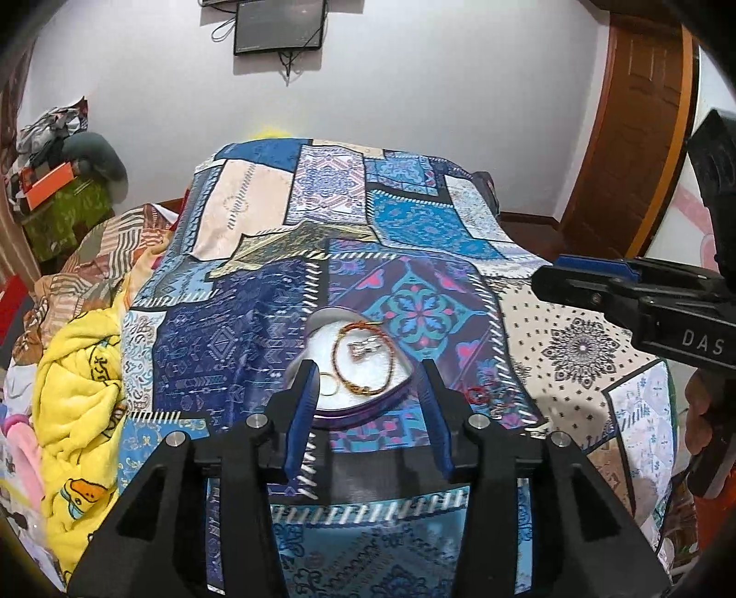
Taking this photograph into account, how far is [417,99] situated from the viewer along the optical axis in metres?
1.167

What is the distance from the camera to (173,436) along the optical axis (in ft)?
0.205

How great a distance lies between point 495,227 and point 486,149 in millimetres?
1133

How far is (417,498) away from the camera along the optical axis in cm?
15.6

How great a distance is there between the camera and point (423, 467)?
17.7cm

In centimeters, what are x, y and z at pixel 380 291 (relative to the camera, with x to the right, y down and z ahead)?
(1.2, -0.5, 30.0)

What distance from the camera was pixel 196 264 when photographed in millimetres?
376

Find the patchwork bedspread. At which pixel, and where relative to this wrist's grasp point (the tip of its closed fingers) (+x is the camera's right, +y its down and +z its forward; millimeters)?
(258, 349), offset (-98, 13, 105)

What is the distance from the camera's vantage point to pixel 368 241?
1.241ft

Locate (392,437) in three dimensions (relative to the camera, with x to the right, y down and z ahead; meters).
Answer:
(0.018, 0.107, 0.196)

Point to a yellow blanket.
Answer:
(77, 368)

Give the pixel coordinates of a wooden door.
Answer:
(634, 137)

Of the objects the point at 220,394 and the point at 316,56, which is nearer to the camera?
the point at 220,394

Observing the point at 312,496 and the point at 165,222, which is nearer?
the point at 312,496

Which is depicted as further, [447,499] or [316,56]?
[316,56]

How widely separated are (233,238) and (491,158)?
1.615 metres

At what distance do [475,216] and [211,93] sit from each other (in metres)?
1.277

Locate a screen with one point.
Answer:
[275,25]

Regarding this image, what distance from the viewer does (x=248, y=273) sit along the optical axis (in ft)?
1.002

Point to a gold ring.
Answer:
[329,384]

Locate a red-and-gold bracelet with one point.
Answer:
(363, 359)

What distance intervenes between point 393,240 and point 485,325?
0.680 feet

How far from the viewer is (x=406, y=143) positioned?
1342 mm
